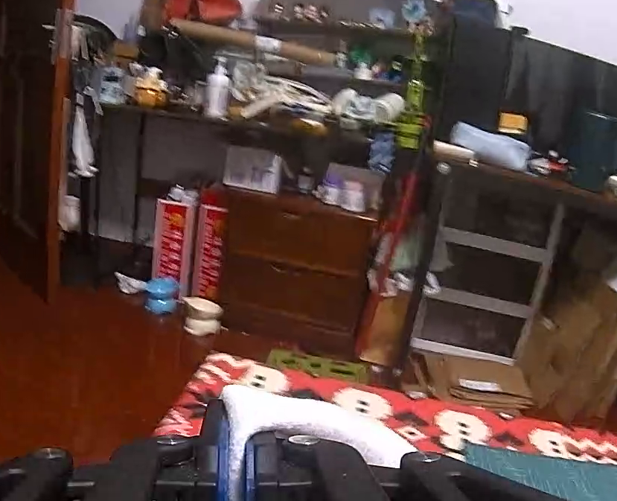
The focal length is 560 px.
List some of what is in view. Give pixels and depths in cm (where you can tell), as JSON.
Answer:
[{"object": "white garment", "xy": [315, 425]}, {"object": "red patterned cloth", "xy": [576, 436], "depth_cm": 64.9}]

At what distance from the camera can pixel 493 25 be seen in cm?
149.0

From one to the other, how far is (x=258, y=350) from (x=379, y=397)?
1143mm

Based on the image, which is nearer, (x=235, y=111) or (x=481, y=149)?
(x=481, y=149)

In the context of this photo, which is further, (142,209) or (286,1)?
(142,209)

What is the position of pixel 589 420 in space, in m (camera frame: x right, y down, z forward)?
(0.960, 0.545, 1.637)

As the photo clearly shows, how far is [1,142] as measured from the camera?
203.6 cm

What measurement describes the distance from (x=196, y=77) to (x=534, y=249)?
1.306 meters

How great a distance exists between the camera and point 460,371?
175.9 centimetres

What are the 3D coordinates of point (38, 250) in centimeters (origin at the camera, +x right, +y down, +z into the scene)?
(-97.9, -1.0, 185.6)

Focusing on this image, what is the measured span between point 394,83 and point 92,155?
1030 millimetres

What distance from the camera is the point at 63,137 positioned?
169.0cm

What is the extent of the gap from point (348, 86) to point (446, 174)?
0.532 meters

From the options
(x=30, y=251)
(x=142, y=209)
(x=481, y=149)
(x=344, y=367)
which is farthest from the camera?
(x=142, y=209)

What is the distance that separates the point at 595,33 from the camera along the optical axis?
1775mm

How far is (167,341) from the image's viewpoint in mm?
1752

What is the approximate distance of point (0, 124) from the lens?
2021mm

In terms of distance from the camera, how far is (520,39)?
175.8 centimetres
